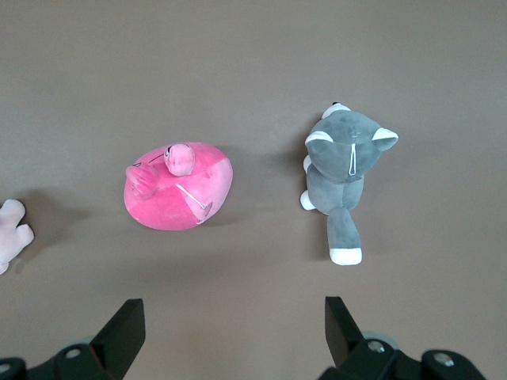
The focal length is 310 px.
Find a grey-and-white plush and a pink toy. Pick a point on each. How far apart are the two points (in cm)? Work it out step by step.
Grey-and-white plush: pixel (342, 179), depth ≈ 48.6 cm
Pink toy: pixel (179, 197), depth ≈ 46.7 cm
Difference across the image ≈ 25.5 cm
Depth difference = 48.6 − 46.7 = 1.9 cm
Total distance = √(difference across the image² + depth difference²) = √(25.5² + 1.9²) = 25.6 cm
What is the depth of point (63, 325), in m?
0.62
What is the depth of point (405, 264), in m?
0.62
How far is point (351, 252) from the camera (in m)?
0.50
